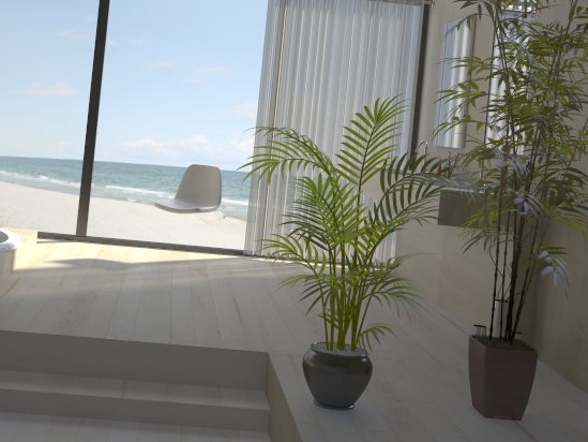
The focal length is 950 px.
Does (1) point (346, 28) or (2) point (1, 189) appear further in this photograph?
(2) point (1, 189)

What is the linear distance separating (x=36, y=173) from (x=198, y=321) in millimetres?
12807

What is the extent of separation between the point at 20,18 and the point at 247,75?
4.23 metres

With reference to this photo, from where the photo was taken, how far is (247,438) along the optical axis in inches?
157

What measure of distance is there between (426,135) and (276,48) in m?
1.29

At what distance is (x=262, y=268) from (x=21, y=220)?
1112 cm

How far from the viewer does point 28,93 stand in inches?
654

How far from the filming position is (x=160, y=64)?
1712cm

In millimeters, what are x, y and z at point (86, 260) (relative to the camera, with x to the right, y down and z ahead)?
(-1380, 260, 6306)

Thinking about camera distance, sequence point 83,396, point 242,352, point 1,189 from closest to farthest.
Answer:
point 83,396 → point 242,352 → point 1,189

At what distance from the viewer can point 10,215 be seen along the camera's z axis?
1678cm

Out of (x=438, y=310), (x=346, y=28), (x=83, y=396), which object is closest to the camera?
(x=83, y=396)

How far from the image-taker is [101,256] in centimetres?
651

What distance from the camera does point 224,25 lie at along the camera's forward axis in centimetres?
1714

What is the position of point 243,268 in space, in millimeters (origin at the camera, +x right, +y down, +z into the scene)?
(-353, 326, 6678)

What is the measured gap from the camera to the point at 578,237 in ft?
14.5

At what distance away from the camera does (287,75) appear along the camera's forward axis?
7081mm

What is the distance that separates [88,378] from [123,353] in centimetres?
18

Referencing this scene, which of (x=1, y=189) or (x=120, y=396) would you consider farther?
(x=1, y=189)

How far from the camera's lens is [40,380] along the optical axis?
4.11 meters

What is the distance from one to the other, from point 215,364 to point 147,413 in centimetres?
42

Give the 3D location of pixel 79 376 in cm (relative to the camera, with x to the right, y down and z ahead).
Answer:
(-94, 68, 423)

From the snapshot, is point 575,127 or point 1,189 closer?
point 575,127
